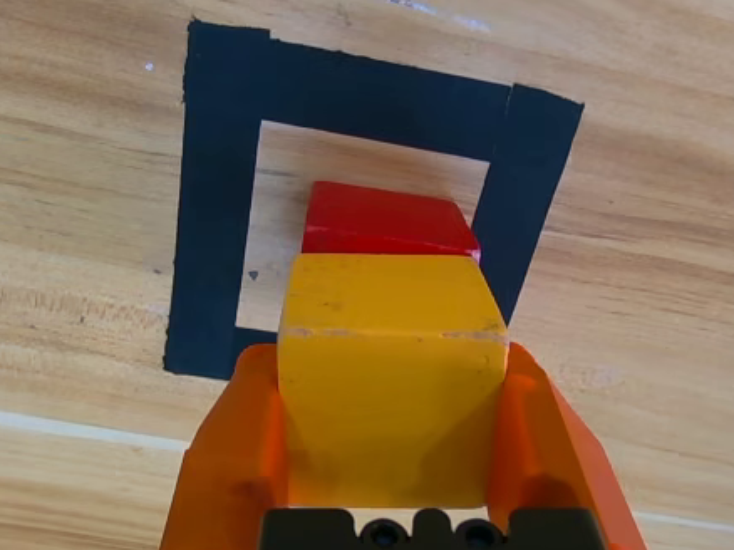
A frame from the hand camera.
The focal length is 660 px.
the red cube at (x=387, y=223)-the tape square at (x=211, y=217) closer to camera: the red cube
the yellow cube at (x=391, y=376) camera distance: 0.12m
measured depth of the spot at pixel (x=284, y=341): 0.12m
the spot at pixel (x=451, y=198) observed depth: 0.19m
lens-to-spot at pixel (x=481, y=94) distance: 0.17m
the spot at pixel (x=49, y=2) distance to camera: 0.16m
